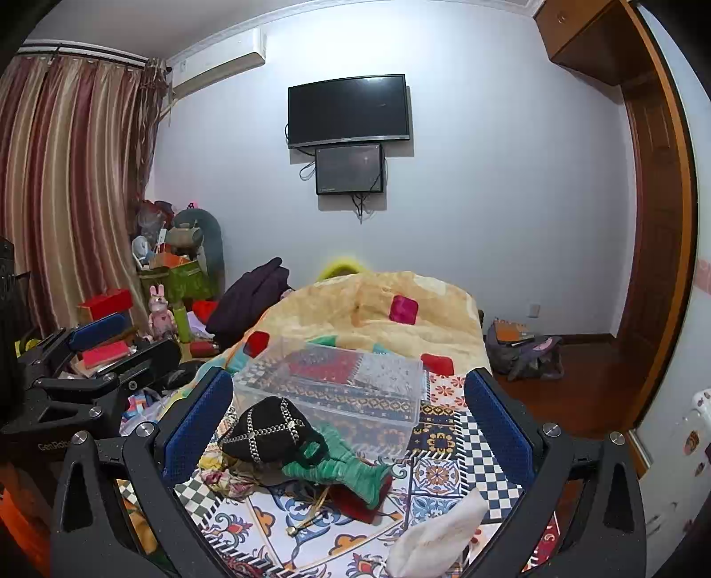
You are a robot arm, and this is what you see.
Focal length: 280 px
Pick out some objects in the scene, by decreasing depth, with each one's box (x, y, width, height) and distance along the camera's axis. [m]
1. black television: [288, 74, 122, 74]; 1.322 m
2. gray backpack: [486, 323, 78, 58]; 1.193 m
3. dark purple jacket: [206, 257, 83, 92]; 0.978 m
4. yellow blanket: [245, 272, 245, 102]; 0.867 m
5. clear plastic box: [233, 338, 193, 123]; 0.442 m

